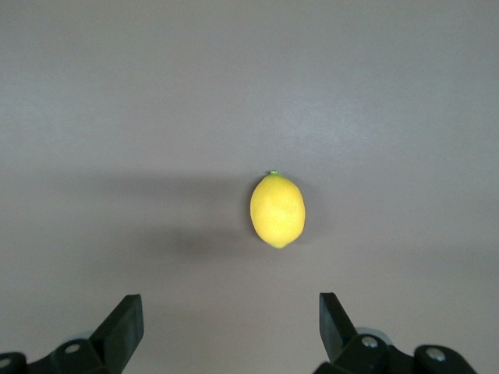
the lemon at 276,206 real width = 7 cm
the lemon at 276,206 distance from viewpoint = 34 cm
